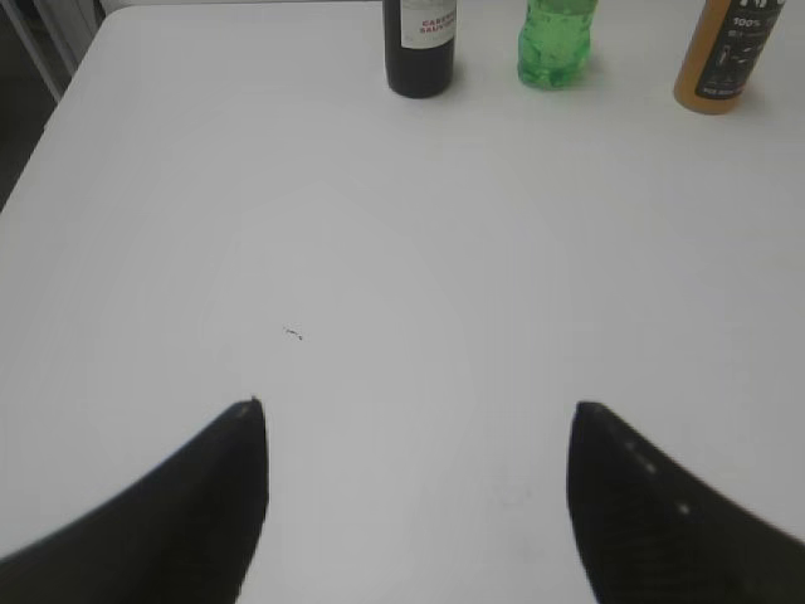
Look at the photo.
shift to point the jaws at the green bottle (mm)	right 113 and up 84
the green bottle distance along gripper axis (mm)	427
